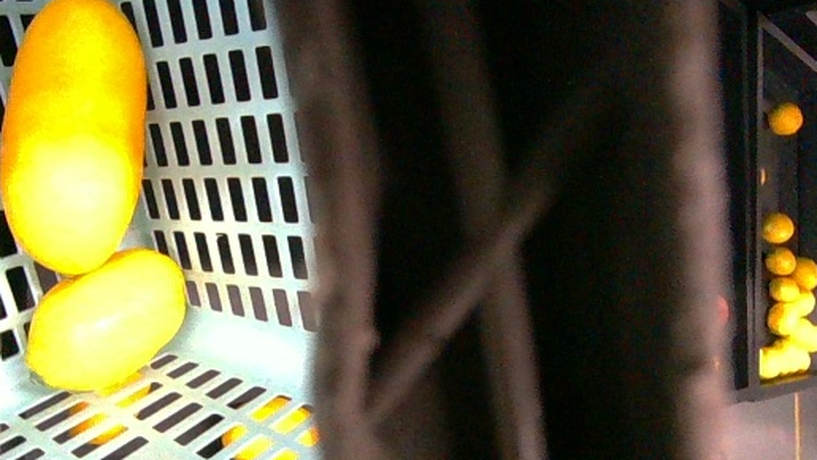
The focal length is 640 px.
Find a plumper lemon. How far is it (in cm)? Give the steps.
Position in the image: (108, 316)
Endpoints: (39, 378), (174, 261)
Apparent span = √((174 − 39)² + (378 − 261)²) = 179 px
Physical span ≈ 8.1 cm
Depth = focal length × physical span ÷ apparent span = 640 × 8.1 ÷ 179 = 29.0 cm
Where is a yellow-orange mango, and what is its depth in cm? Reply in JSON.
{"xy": [72, 122], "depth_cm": 25.1}
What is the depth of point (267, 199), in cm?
28.8
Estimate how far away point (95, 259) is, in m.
0.279
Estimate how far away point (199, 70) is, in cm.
28.1
